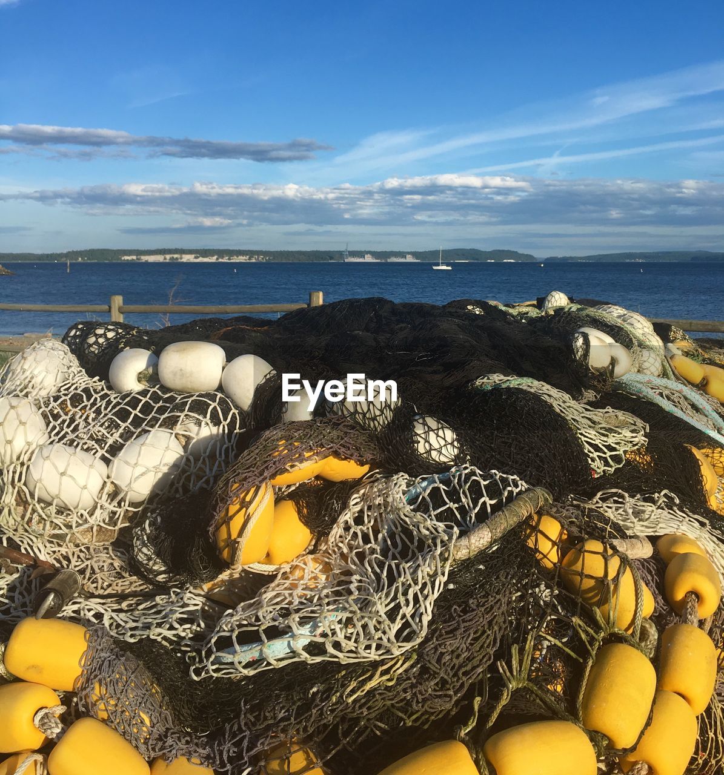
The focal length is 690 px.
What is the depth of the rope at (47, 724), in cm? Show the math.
Edges: (55, 705), (55, 740)
Physical span: about 9.0 cm
Apparent span = 740 - 705 = 35 px
Distance = focal length * physical span / apparent span = 690 * 9.0 / 35 = 177.4 cm
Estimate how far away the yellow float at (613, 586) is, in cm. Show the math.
Edges: (570, 550), (648, 618)
Physical span: about 31.2 cm
Apparent span = sqrt((648 - 570)^2 + (618 - 550)^2) = 103 px
Distance = focal length * physical span / apparent span = 690 * 31.2 / 103 = 209.0 cm
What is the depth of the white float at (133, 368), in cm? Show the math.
Edges: (108, 370), (156, 370)
Physical span: about 21.5 cm
Apparent span = 156 - 108 = 48 px
Distance = focal length * physical span / apparent span = 690 * 21.5 / 48 = 309.1 cm
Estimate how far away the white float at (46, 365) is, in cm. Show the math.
Edges: (0, 396), (69, 350)
Physical span: about 37.8 cm
Apparent span = sqrt((69 - 0)^2 + (396 - 350)^2) = 83 px
Distance = focal length * physical span / apparent span = 690 * 37.8 / 83 = 314.2 cm
